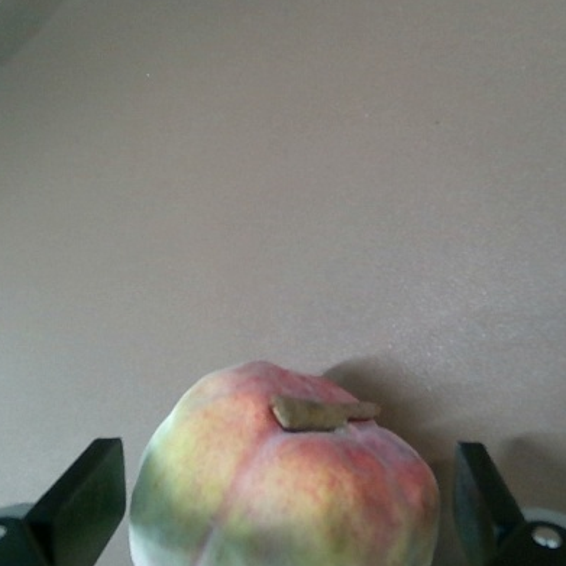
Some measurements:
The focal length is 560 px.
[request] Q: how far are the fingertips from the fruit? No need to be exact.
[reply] 0.04 metres
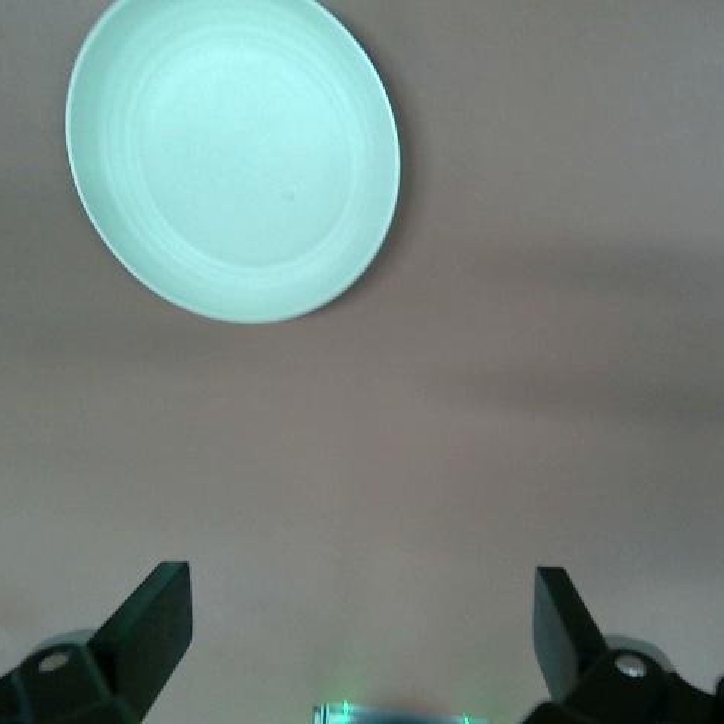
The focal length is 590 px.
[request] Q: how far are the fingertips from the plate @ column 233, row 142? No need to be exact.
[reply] 0.34 metres
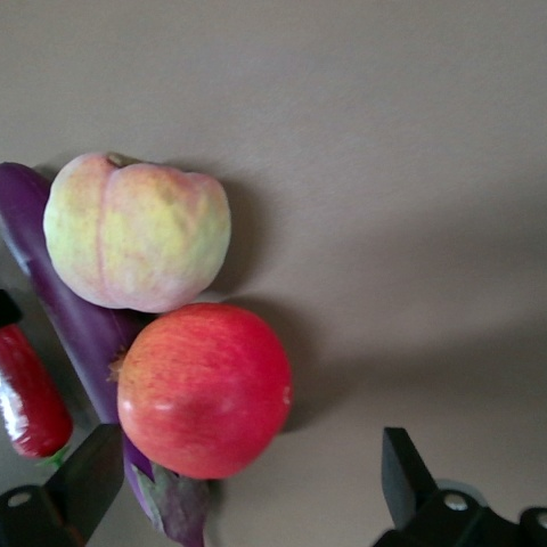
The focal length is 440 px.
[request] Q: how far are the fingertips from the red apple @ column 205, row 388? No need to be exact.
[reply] 0.03 metres
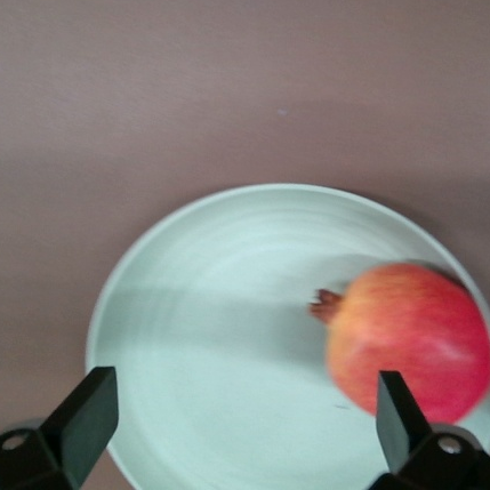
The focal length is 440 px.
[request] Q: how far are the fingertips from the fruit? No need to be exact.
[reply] 0.07 metres
